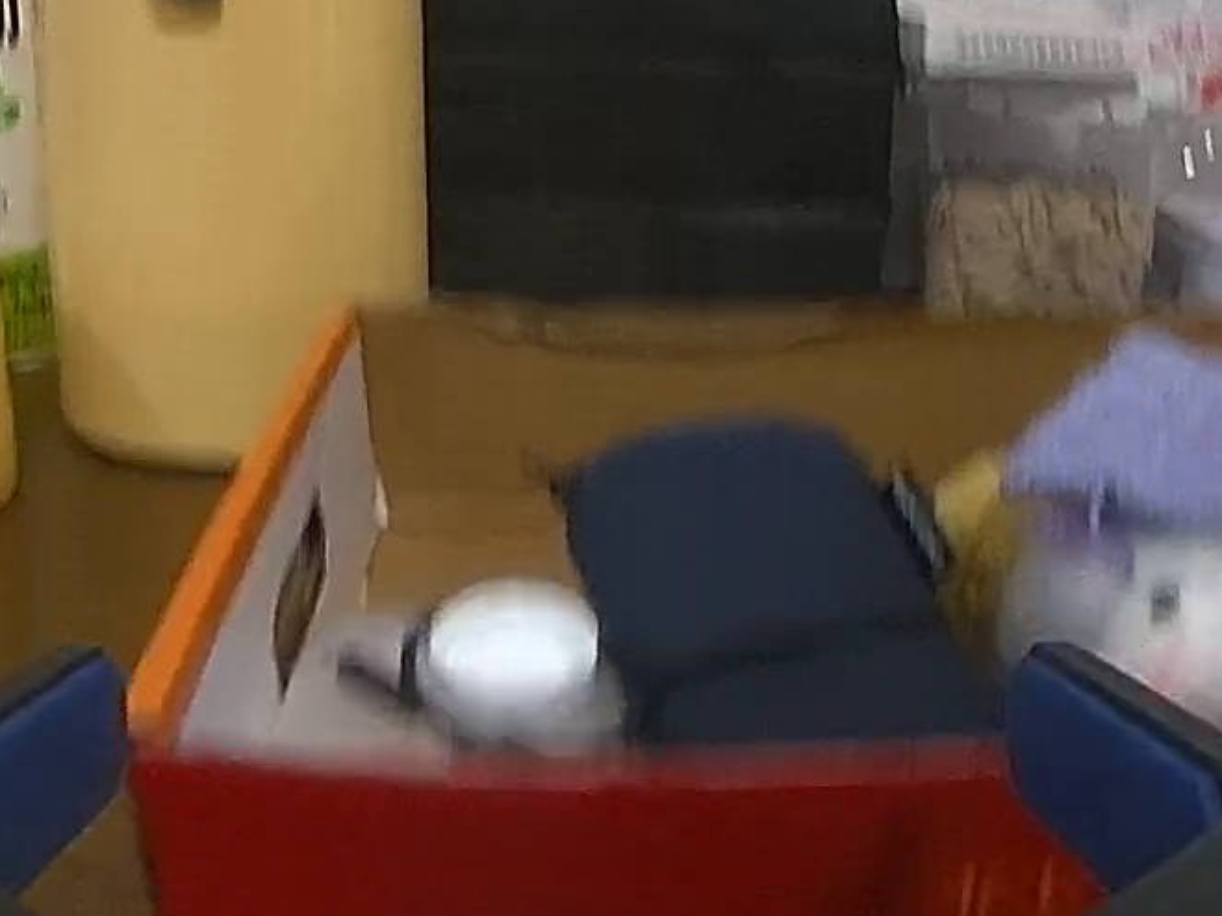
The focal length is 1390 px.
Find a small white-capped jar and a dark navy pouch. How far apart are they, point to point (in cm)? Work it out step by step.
Small white-capped jar: at (514, 653), depth ≈ 23.8 cm
Dark navy pouch: at (764, 579), depth ≈ 26.3 cm
Gap across the image ≈ 4.8 cm
Depth gap = 26.3 − 23.8 = 2.5 cm
Total distance = √(gap across the image² + depth gap²) = √(4.8² + 2.5²) = 5.4 cm
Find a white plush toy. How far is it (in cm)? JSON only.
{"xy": [1209, 625], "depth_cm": 23.0}
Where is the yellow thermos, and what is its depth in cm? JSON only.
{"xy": [236, 115], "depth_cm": 42.8}
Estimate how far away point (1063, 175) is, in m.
0.559
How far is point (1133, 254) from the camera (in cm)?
56.0
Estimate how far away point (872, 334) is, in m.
0.395
